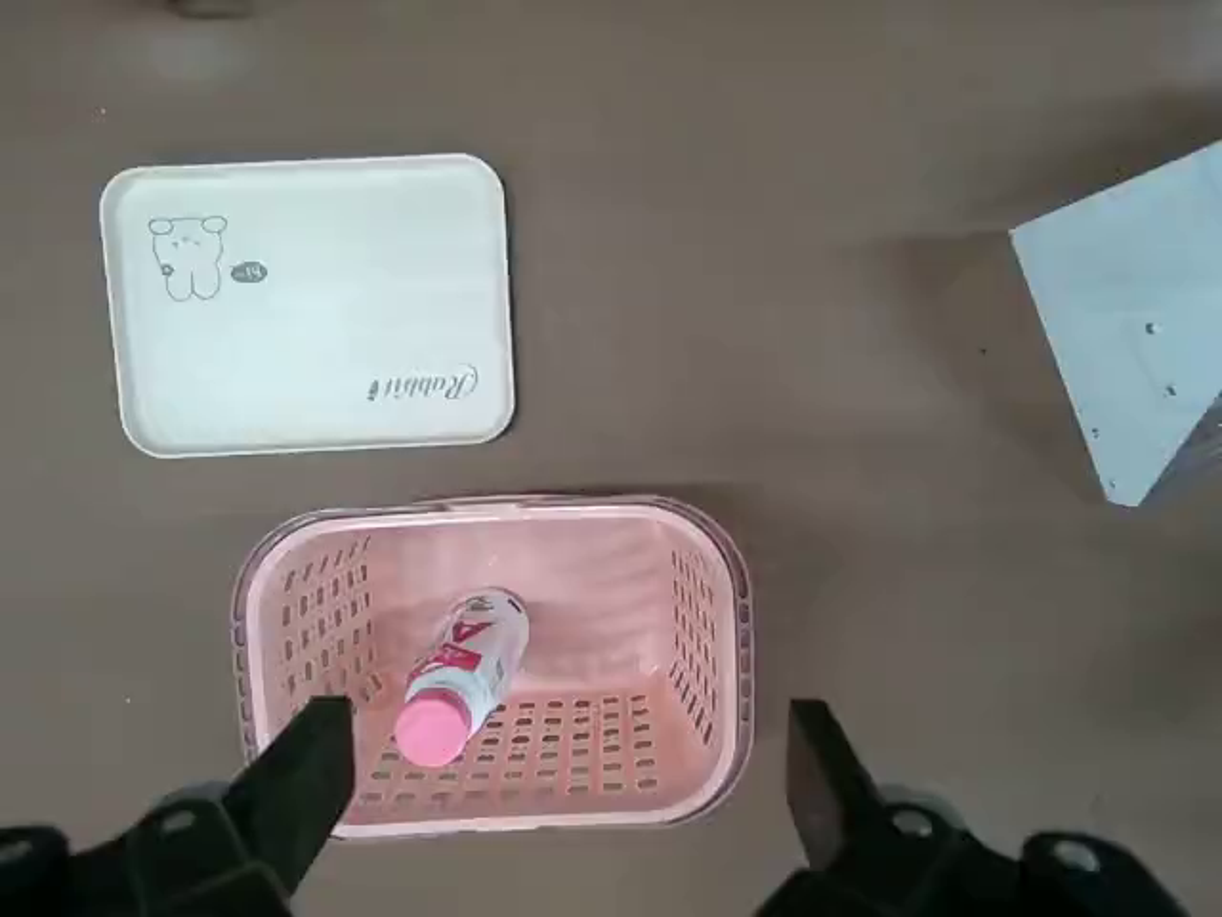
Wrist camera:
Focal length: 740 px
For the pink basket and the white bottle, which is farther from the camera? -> pink basket
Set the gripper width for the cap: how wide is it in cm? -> 3.8
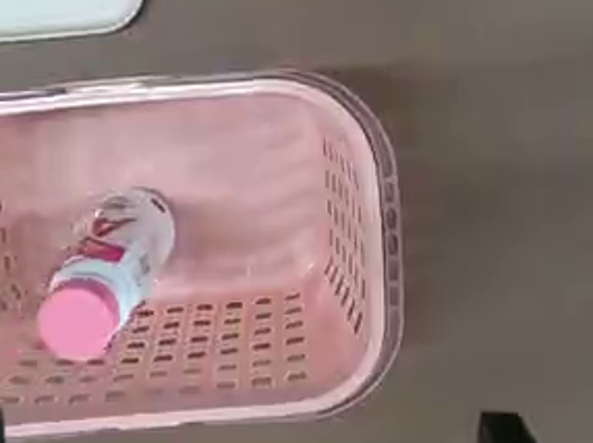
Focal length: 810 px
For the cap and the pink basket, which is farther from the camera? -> pink basket
